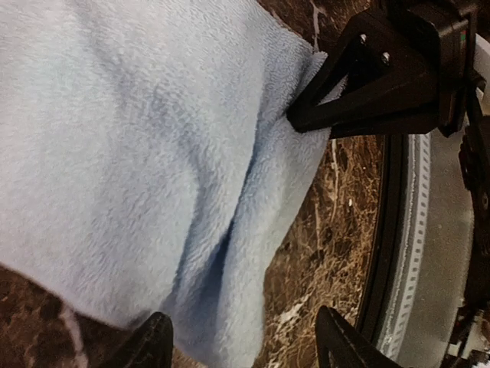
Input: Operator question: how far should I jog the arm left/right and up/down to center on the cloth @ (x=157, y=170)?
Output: Left by 0.038 m, up by 0.048 m.
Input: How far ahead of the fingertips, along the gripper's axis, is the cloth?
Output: 0.041 m.
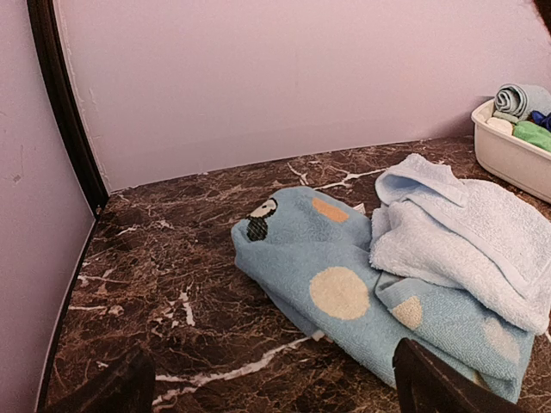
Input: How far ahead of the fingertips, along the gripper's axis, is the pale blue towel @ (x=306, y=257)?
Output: 0.128 m.
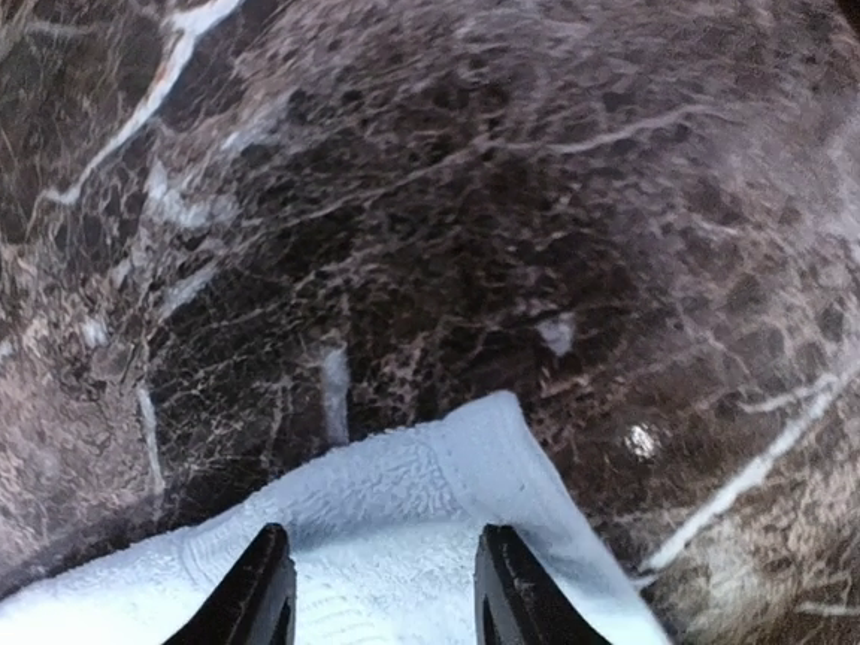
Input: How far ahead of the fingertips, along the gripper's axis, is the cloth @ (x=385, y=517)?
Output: 0.009 m.
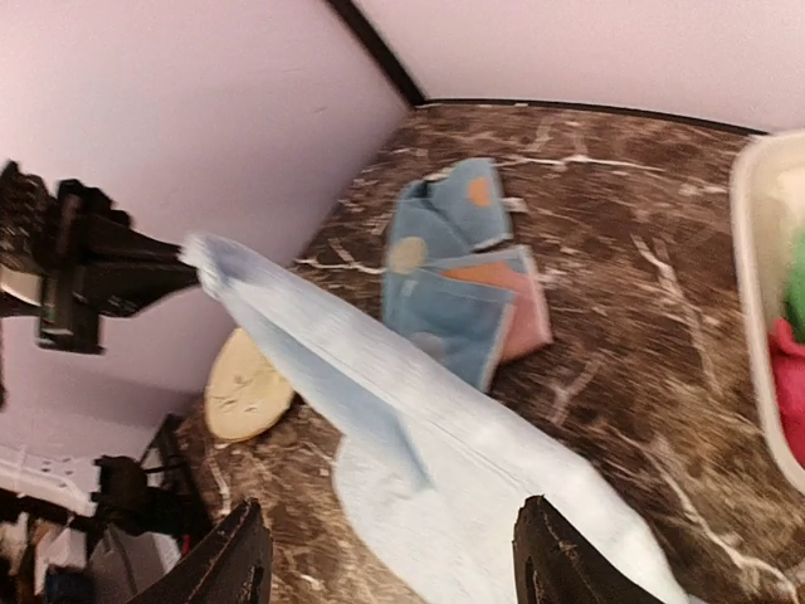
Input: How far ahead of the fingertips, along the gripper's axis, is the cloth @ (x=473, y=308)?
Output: 0.295 m.
